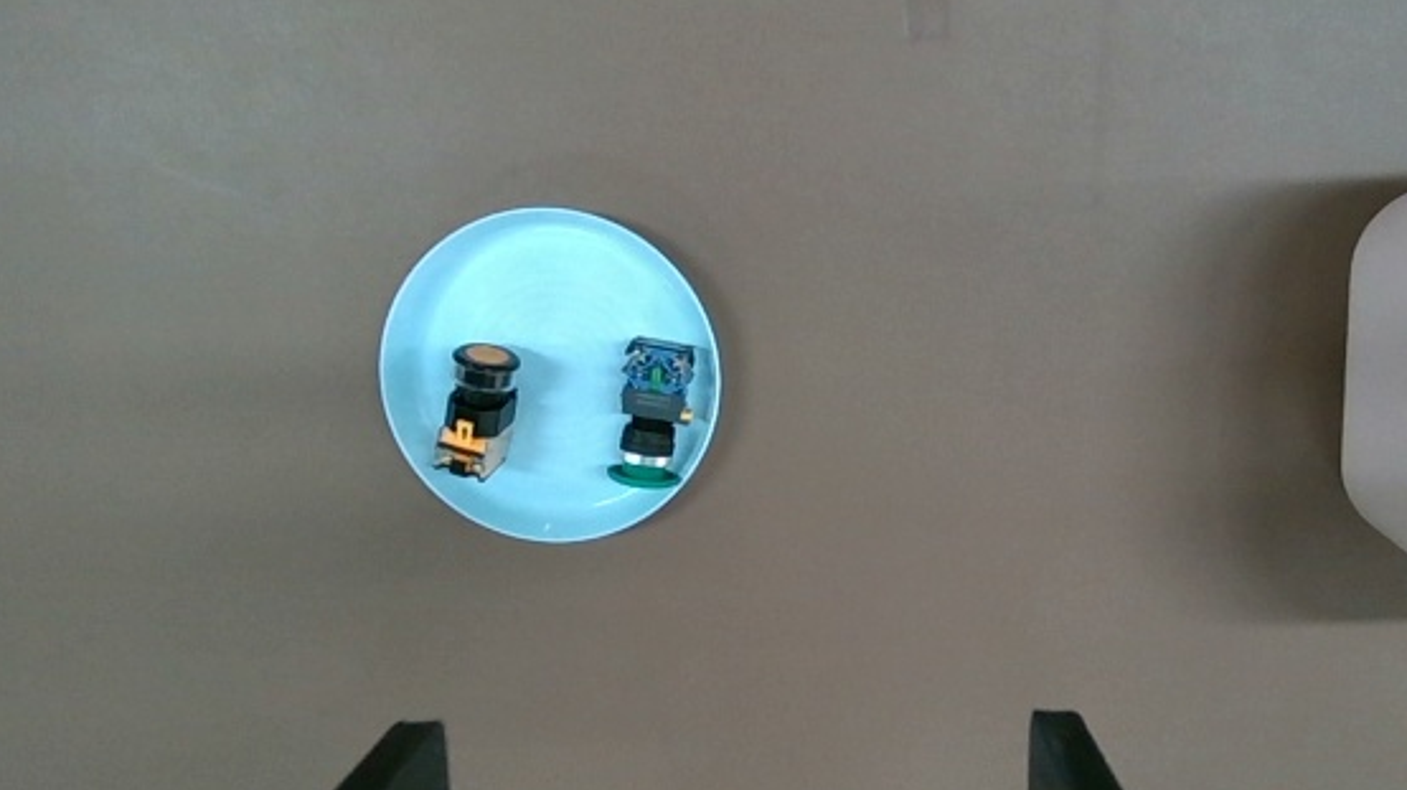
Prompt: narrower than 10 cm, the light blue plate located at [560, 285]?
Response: No.

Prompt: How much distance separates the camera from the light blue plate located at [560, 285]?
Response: 53.9 cm.

